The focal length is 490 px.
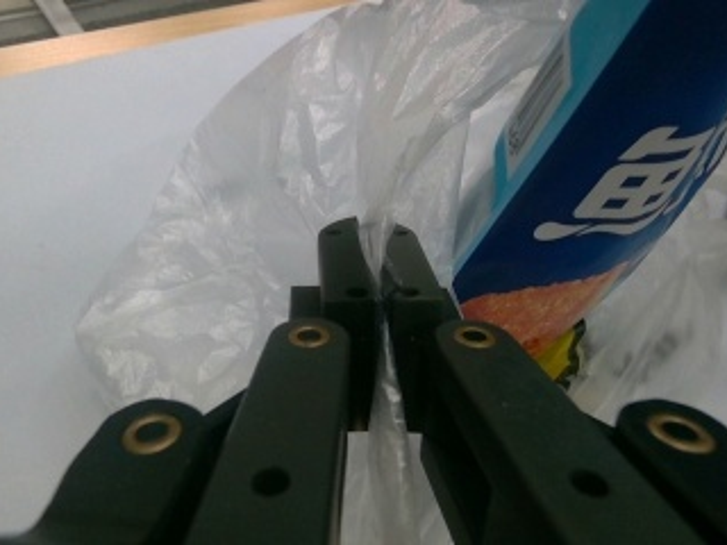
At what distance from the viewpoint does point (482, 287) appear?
14.3 centimetres

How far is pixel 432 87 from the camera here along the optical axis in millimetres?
152

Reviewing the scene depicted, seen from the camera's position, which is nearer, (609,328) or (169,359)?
(169,359)

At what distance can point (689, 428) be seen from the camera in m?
0.063

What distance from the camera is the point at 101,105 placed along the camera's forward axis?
1.010 ft

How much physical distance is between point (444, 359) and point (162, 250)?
207 mm

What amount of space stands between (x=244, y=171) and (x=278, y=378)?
22.4cm

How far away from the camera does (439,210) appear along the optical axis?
14.2 centimetres

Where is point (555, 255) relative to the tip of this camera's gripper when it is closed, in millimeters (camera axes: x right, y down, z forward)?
(48, -7, 22)

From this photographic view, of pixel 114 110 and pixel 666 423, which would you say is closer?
pixel 666 423

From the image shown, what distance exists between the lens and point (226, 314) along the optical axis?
0.756ft

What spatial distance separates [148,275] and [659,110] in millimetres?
216

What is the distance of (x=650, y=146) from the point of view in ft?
0.329

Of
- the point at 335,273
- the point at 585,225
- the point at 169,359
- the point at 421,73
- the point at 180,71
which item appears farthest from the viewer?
the point at 180,71

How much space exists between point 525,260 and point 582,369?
16.8cm

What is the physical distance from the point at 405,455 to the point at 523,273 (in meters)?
0.071

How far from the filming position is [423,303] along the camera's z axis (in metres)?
0.087

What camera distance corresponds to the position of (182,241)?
0.251 m

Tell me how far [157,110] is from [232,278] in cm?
15.1

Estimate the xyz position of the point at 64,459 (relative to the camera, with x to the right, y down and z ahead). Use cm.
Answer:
(-12.0, 7.5, 18.8)

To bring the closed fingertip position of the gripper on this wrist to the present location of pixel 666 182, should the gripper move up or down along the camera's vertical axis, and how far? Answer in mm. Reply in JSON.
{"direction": "up", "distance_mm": 22}

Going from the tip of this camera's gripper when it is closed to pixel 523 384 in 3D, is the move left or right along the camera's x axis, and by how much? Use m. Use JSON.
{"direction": "right", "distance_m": 0.019}

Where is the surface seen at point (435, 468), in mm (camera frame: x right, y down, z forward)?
(12, 32, 81)

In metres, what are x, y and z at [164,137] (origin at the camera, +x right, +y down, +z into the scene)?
(-0.126, -0.086, 0.304)

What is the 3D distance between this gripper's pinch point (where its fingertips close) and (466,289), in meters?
0.040

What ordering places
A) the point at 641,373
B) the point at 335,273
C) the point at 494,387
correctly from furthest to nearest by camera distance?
the point at 641,373, the point at 335,273, the point at 494,387
